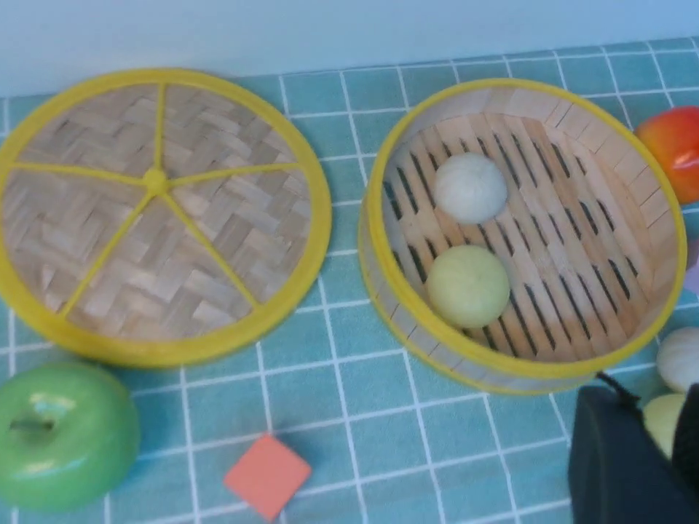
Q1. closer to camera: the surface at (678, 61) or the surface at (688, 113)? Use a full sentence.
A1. When the surface at (678, 61) and the surface at (688, 113) are compared by distance to the camera, the closer is the surface at (688, 113).

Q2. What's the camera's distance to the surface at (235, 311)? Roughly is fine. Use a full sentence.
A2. Along the camera's viewing axis, the surface at (235, 311) is 42cm out.

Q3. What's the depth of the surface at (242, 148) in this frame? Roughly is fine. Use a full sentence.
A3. Relative to the camera, the surface at (242, 148) sits at a depth of 46cm.

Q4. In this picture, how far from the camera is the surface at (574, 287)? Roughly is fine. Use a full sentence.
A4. The range from the camera to the surface at (574, 287) is 46cm.

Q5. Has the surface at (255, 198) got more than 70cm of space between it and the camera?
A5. No.

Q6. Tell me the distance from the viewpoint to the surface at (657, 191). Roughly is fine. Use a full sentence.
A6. The distance from the camera to the surface at (657, 191) is 47cm.

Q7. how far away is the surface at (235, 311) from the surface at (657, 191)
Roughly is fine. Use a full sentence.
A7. The estimated distance from the surface at (235, 311) to the surface at (657, 191) is 31cm.

